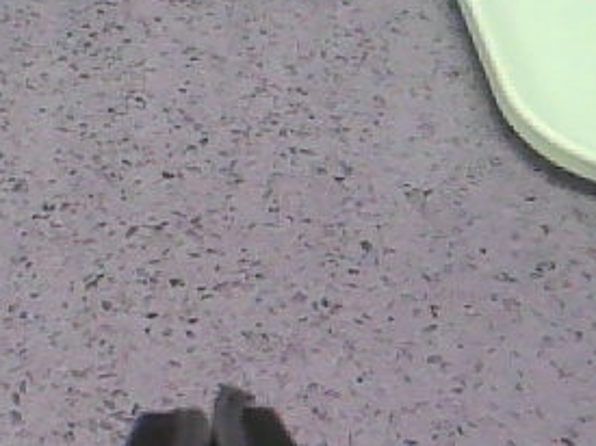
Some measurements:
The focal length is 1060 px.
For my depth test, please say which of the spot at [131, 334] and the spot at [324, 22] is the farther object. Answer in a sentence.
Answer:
Depth comparison of the spot at [131, 334] and the spot at [324, 22]: the farther is the spot at [324, 22].
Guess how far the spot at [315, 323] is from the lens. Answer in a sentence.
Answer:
From where the picture was taken, the spot at [315, 323] is about 24.6 cm away.
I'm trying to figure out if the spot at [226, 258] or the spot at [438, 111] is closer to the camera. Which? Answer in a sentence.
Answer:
The spot at [226, 258] and the spot at [438, 111] differ in depth, and the closer of them is the spot at [226, 258].
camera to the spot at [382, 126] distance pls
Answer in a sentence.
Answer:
From the viewpoint of this photo, the spot at [382, 126] is 29.1 cm away.
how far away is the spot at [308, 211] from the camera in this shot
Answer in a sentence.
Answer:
Measured from the camera, the spot at [308, 211] is 26.8 cm away.
